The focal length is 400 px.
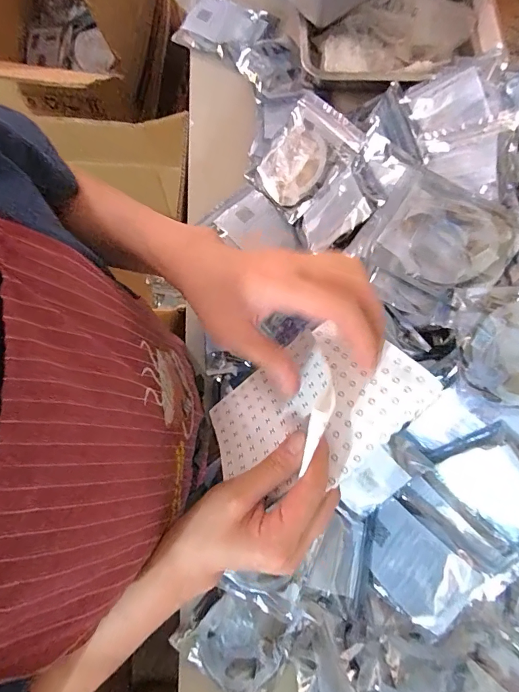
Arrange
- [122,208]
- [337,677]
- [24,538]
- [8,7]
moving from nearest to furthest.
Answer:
[24,538], [122,208], [337,677], [8,7]

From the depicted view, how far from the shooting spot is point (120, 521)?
0.250 meters

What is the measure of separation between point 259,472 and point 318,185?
427mm

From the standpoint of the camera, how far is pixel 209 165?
0.635 meters

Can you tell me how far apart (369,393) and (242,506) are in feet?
0.406

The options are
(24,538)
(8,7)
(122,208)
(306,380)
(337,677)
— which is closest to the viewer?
(24,538)

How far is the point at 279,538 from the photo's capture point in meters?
0.251

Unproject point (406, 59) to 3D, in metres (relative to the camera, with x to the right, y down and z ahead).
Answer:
(0.238, -0.463, 0.642)

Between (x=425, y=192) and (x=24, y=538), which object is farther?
(x=425, y=192)

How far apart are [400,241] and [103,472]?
0.366m

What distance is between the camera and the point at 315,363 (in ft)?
1.045

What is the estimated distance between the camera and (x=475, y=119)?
0.466 m

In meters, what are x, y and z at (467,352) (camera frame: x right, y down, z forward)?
(0.205, 0.007, 0.391)

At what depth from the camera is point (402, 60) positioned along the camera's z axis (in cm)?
64.2

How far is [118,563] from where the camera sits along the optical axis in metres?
0.253

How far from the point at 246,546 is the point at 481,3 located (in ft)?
2.782

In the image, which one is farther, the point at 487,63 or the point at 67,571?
the point at 487,63

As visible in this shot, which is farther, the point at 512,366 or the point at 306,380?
the point at 512,366

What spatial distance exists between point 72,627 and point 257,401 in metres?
0.195

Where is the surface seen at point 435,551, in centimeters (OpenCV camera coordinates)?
(18.3, 21.4, 41.4)

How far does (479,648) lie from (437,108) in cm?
63.0

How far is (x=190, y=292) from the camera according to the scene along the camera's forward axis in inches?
11.62

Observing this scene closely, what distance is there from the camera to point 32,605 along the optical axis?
8.02 inches
